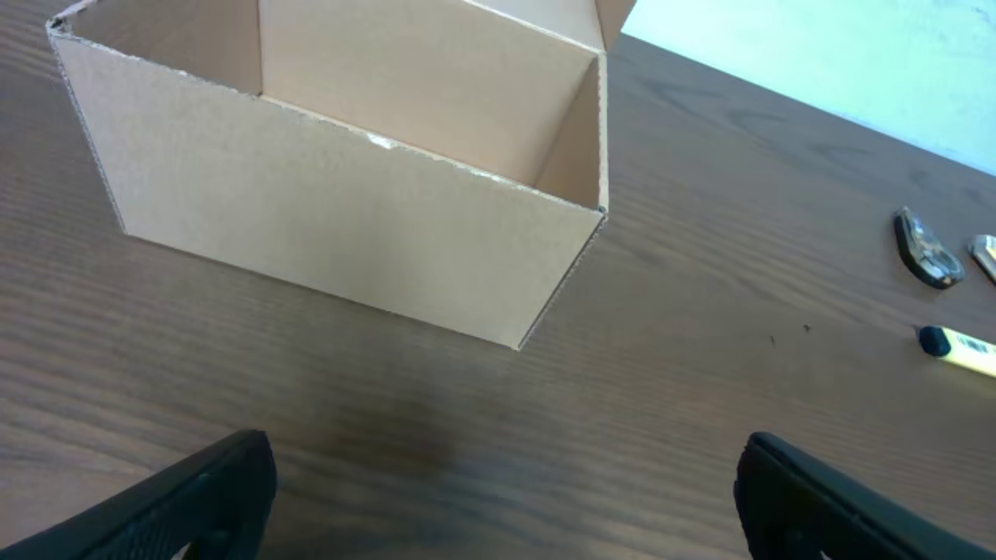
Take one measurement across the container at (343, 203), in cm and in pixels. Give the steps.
Real size ≈ 20.2 cm
Opposite edges: (101, 175), (607, 175)
Size in pixels = 607 - 101 = 506 px
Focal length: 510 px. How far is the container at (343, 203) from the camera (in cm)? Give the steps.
Distance = focal length · real size / size in pixels = 510 · 20.2 / 506 = 20.4 cm
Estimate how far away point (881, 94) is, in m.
0.588
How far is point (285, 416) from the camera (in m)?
0.205
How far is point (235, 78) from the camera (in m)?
0.276
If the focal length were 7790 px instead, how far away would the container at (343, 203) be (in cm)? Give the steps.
Distance = focal length · real size / size in pixels = 7790 · 20.2 / 506 = 311.0 cm
